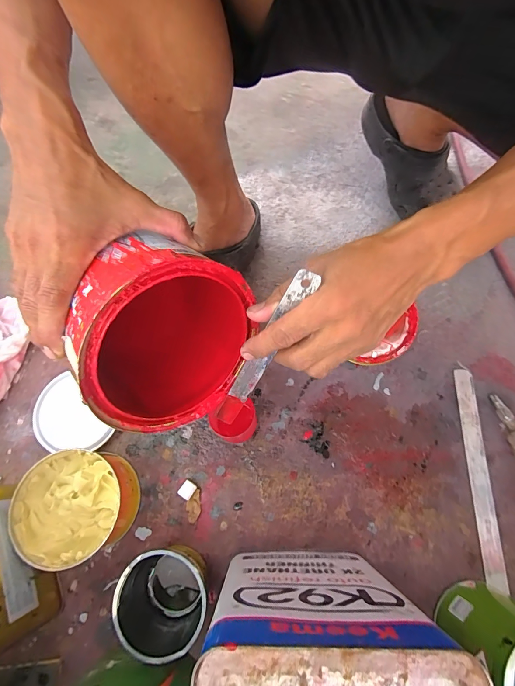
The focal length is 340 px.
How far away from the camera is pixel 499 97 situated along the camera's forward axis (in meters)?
0.319

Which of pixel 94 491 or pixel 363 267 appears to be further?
pixel 94 491

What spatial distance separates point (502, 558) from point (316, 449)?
0.258m

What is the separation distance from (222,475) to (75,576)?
21.7cm

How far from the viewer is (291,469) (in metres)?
0.459

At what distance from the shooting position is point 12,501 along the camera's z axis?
0.390 metres

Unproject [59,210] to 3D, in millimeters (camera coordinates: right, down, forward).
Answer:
(-144, -97, 246)

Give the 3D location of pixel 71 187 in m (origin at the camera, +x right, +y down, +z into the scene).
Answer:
(-0.138, -0.116, 0.250)

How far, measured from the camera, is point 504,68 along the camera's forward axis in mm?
295

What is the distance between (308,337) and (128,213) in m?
0.179

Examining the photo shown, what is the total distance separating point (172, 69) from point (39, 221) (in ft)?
0.506

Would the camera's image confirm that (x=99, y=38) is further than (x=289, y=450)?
No

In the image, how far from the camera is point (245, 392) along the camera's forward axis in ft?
1.106

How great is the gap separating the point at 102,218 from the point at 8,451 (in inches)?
15.97

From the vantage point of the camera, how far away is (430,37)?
0.298m

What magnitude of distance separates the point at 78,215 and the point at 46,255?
0.038 meters

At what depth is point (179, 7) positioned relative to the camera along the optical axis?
0.222 metres

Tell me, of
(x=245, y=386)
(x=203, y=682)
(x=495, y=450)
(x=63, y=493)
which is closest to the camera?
(x=203, y=682)

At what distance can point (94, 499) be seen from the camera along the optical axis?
1.365 feet

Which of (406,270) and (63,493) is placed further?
(63,493)

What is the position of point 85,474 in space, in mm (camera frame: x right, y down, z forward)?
(-213, 163, 418)

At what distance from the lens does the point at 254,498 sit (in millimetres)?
446

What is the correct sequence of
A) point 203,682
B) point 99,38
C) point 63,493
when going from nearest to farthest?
point 203,682, point 99,38, point 63,493
